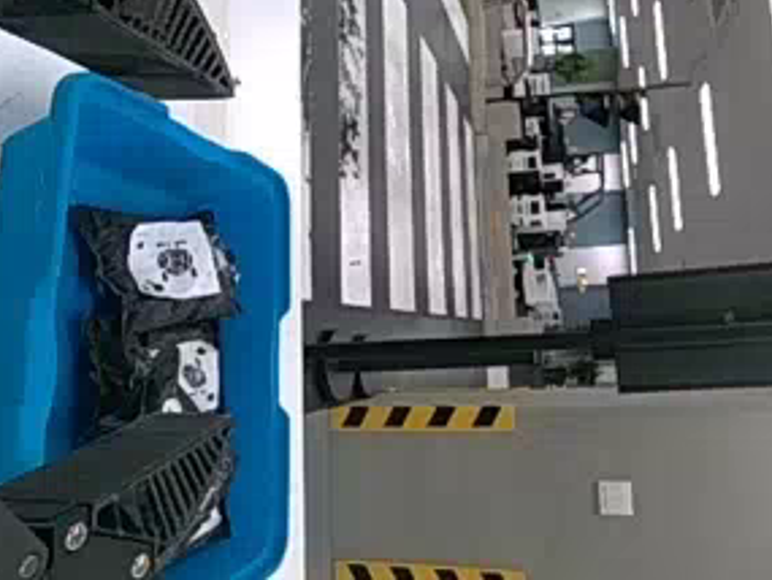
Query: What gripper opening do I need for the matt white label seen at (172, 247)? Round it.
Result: 2 inches
